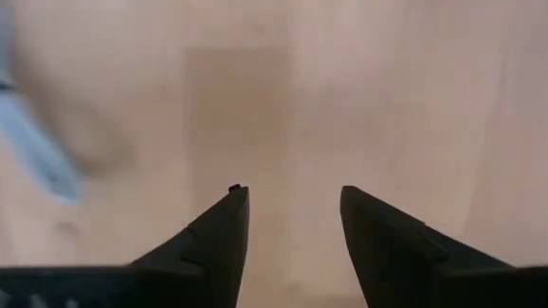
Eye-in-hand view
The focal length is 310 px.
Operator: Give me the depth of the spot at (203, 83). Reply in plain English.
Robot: From the lens, the spot at (203, 83) is about 13.2cm away.
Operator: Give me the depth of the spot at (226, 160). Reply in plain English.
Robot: From the lens, the spot at (226, 160) is about 14.3cm away.
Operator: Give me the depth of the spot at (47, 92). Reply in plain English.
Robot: From the lens, the spot at (47, 92) is about 13.1cm away.
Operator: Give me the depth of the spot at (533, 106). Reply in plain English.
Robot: From the lens, the spot at (533, 106) is about 13.9cm away.
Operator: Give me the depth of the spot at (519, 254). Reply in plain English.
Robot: From the lens, the spot at (519, 254) is about 16.3cm away.
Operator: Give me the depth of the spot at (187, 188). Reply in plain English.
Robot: From the lens, the spot at (187, 188) is about 14.6cm away.
